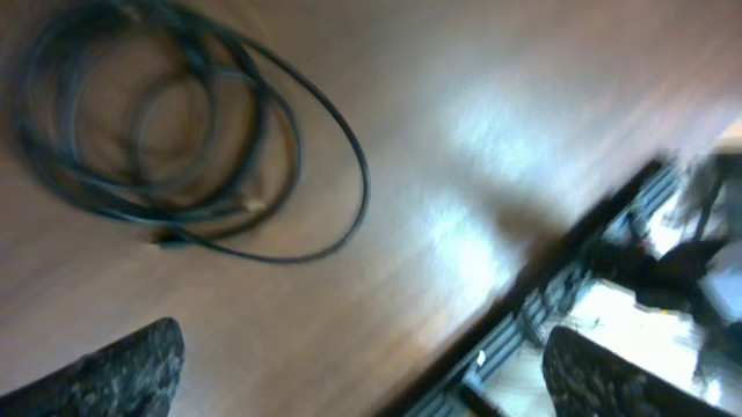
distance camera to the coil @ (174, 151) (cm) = 28.4
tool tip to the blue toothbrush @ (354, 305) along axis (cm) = not found
